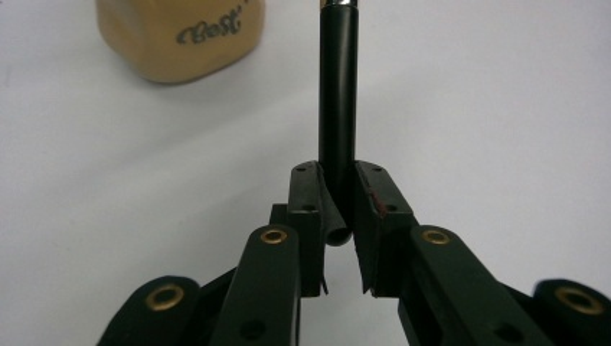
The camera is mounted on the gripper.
> Does point x=391, y=215 lie beyond 100 mm of the camera? Return JSON.
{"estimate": false}
> From where the camera is, is point x=407, y=320 the more distant one compared to point x=176, y=104? Return JSON.
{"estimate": false}
> quick check: point x=15, y=300 or point x=541, y=74 closer to cam? Return JSON.
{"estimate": "point x=15, y=300"}
> Quick one: depth of point x=500, y=22 (mm)? Return JSON.
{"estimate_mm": 226}
> Check whether the distance from the camera to point x=326, y=185 exceeds 130 mm. Return JSON.
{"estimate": false}
> how far is it point x=326, y=185 to point x=176, y=104
Answer in mm. Return JSON.
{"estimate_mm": 112}
